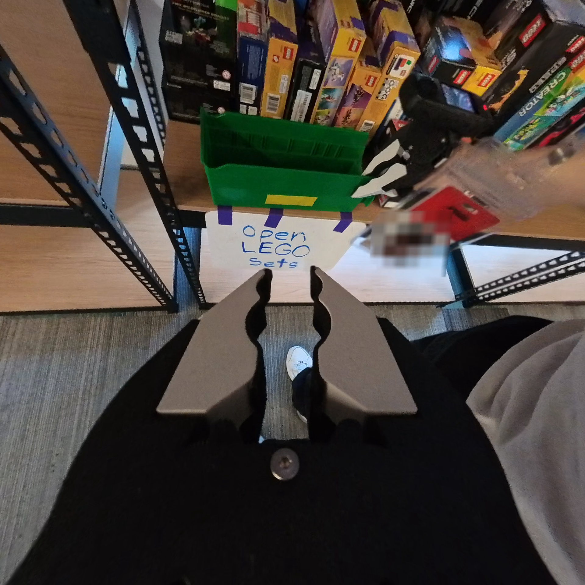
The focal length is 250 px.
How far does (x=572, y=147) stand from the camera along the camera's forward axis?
284 mm

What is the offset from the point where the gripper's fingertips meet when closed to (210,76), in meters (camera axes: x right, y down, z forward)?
(-0.136, -0.348, 0.260)

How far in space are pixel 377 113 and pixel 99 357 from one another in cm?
110.7

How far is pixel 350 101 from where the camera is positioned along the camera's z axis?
445 millimetres

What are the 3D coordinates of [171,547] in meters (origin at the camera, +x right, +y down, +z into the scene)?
(-0.020, 0.042, 0.040)

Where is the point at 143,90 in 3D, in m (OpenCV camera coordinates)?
(-0.468, -0.632, 0.769)

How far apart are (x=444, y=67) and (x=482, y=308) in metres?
1.328

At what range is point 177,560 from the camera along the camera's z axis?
0.128 ft

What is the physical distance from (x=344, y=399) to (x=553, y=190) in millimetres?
368

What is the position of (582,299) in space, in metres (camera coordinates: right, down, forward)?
(1.706, 0.039, 1.444)

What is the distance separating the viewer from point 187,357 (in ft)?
0.260

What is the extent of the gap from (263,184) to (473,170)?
0.290 m

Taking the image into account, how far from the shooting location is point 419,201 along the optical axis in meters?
0.386

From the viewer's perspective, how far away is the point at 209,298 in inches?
37.22

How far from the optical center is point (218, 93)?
17.20 inches

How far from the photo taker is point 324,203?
45.0cm

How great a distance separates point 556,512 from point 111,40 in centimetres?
49.5

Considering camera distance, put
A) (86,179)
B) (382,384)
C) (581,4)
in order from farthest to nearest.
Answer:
(581,4), (86,179), (382,384)

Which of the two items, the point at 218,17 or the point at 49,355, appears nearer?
the point at 218,17

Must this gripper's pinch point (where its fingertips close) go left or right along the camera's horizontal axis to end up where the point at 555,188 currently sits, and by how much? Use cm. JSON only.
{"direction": "right", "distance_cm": 28.7}

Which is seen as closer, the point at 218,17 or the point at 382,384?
the point at 382,384

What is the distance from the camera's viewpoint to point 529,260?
144.5 centimetres

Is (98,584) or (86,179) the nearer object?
(98,584)

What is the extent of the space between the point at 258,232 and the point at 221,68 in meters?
0.267

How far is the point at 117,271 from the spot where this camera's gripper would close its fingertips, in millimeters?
982

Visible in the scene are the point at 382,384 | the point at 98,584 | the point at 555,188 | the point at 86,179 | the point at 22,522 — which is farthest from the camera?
the point at 22,522

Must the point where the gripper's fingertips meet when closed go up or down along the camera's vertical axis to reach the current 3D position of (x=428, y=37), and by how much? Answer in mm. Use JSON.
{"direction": "up", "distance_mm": 431}
